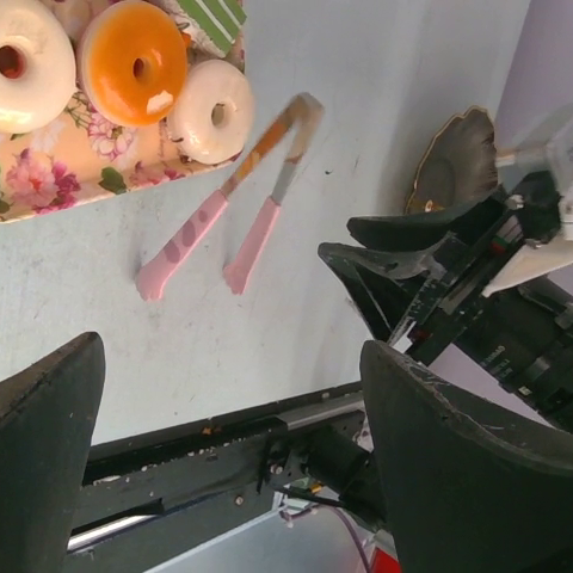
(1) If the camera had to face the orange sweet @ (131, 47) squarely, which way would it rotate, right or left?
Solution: Left.
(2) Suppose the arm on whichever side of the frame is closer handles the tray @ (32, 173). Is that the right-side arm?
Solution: No.
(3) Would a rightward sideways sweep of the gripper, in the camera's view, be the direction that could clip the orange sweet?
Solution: No.
